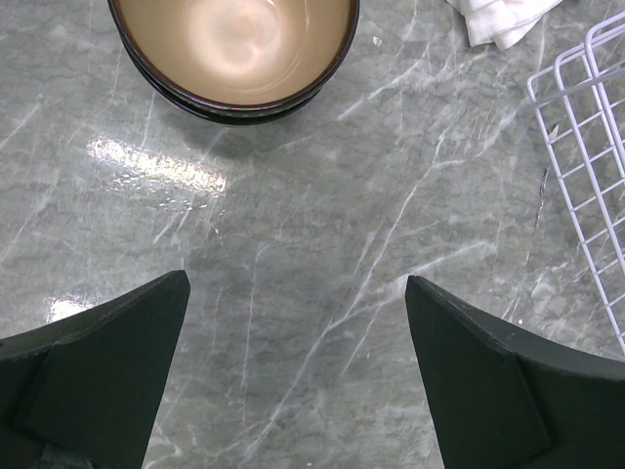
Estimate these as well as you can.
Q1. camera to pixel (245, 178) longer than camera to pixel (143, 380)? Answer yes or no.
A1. Yes

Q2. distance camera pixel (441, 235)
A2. I'd estimate 30.0 centimeters.

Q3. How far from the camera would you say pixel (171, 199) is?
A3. Close to 24.4 centimeters.

